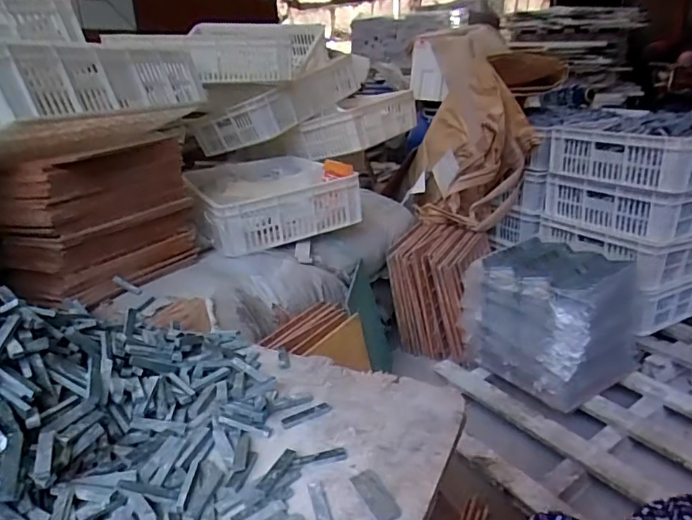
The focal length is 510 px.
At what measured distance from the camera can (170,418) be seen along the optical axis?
60.7 centimetres

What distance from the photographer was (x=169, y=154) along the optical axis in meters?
1.09

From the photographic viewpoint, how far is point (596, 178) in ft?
4.73

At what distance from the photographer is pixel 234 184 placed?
5.546 feet

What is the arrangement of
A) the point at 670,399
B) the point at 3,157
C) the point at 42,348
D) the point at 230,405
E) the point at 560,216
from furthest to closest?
the point at 560,216, the point at 670,399, the point at 3,157, the point at 230,405, the point at 42,348

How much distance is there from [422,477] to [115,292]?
2.491ft

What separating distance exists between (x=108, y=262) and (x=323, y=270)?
50.9 cm

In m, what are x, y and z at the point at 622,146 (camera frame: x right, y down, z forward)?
(0.717, -0.295, 1.332)

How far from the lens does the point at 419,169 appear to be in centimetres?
218.9

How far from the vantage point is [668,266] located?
138.5cm

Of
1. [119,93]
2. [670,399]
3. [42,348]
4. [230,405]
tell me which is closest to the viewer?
[42,348]

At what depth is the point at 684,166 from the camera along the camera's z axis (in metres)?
1.23

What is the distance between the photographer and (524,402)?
4.010 feet

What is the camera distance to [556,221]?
1.63 meters

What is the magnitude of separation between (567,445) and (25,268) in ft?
3.80

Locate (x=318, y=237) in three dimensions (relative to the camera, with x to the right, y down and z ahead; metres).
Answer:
(-0.074, -0.061, 1.385)

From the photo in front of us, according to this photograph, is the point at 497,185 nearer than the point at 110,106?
No

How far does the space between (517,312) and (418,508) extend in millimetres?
768

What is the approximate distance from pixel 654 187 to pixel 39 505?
1.40 metres

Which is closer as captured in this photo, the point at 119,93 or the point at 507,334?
the point at 119,93

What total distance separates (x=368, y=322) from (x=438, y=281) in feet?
0.77

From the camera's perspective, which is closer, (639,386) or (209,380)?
(209,380)

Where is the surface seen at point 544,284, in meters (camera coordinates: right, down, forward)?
(0.438, 0.053, 1.135)
